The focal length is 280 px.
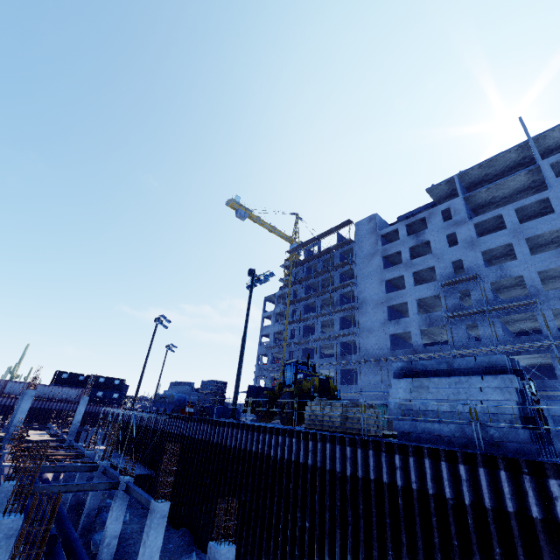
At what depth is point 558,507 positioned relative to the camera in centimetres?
669

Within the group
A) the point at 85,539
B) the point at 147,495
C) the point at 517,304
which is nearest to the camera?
the point at 147,495

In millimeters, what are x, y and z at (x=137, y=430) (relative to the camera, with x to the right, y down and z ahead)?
(-13830, 14681, 27234)

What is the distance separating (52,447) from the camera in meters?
24.1

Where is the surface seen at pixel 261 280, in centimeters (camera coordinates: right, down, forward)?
(-153, 4, 2273)

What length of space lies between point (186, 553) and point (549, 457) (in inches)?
680

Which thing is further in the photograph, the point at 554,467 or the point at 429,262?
the point at 429,262

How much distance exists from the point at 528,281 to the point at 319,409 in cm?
2773

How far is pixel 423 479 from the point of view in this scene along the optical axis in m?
8.98

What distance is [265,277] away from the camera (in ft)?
73.2

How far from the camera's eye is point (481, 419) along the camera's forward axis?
29.2 feet

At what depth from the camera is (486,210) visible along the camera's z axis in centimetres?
3816

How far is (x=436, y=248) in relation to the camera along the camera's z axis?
120 feet

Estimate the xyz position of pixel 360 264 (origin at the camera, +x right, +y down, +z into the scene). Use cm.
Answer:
(1302, -246, 4503)

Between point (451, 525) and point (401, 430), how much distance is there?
2.84 metres

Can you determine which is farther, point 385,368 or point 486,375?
point 385,368

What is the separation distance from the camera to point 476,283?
31359 mm

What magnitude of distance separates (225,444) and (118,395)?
50179mm

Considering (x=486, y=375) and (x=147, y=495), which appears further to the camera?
(x=147, y=495)

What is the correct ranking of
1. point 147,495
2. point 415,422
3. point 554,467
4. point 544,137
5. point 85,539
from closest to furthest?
point 554,467 → point 415,422 → point 147,495 → point 85,539 → point 544,137

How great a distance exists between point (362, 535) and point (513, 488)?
510cm

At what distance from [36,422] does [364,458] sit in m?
57.2

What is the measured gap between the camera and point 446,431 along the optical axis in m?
9.41
